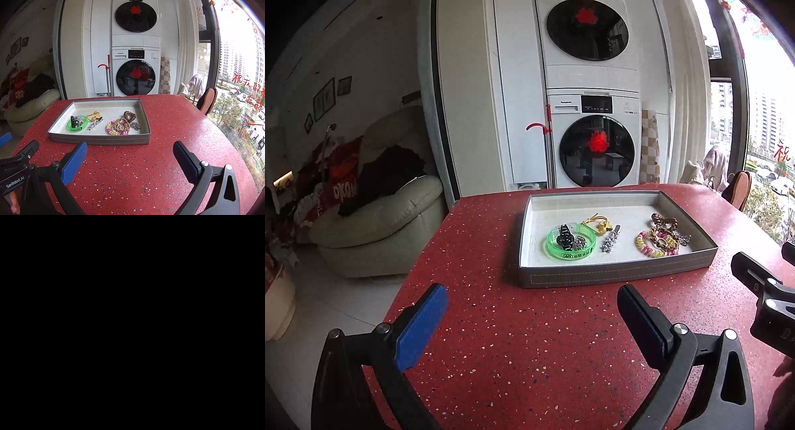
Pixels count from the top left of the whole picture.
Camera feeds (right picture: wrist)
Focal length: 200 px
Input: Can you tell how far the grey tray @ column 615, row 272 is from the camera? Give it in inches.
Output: 8.9 in.
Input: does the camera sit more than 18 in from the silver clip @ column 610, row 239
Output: No.
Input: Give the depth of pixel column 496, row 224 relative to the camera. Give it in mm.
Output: 397 mm.
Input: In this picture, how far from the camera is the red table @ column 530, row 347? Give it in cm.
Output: 17.8 cm.
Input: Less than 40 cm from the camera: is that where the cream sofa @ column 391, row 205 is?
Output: No.
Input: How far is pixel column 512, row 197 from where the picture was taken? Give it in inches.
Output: 19.7 in.
